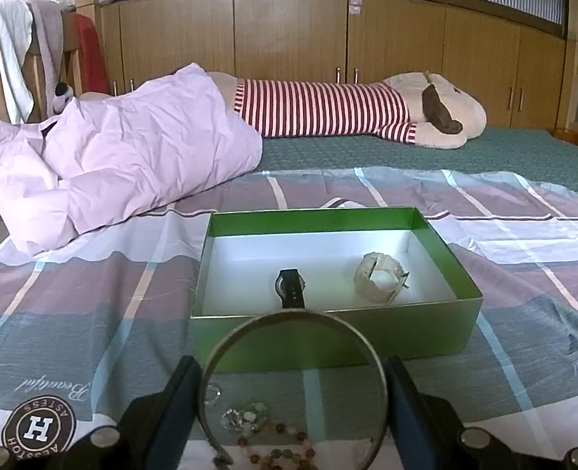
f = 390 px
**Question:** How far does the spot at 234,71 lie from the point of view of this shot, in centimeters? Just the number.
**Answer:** 121.6

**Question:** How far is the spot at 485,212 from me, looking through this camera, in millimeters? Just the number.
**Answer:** 667

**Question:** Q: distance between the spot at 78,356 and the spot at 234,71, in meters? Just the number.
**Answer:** 1.095

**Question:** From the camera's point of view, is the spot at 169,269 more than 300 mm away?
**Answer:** yes

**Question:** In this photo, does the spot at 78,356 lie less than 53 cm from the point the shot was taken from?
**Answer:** yes

